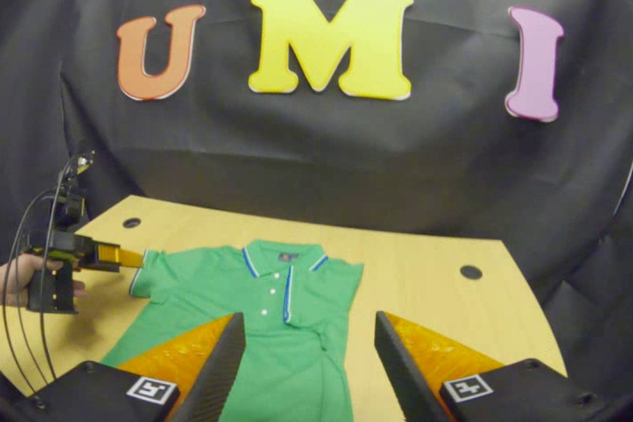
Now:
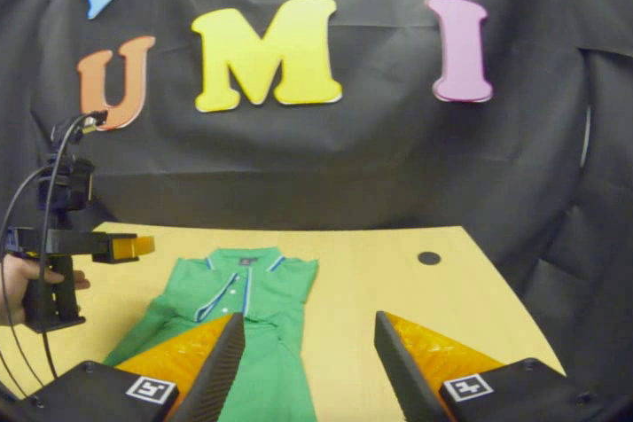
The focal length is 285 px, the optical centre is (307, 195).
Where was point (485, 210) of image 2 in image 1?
[528, 229]
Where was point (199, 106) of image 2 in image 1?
[252, 85]
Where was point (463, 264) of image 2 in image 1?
[502, 282]
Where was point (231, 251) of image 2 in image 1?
[271, 244]
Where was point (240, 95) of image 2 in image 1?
[300, 78]
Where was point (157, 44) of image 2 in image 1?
[208, 15]
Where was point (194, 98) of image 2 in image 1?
[247, 76]
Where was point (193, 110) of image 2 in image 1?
[245, 88]
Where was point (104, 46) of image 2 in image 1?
[148, 12]
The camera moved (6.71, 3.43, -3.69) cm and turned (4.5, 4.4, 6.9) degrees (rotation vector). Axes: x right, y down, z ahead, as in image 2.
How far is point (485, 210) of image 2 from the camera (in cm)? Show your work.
In image 1: (528, 229)
Lens distortion: too large to triangulate
Estimated depth ≈ 65.9 cm
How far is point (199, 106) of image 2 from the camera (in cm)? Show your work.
In image 1: (252, 85)
Lens distortion: too large to triangulate
Estimated depth ≈ 63.2 cm
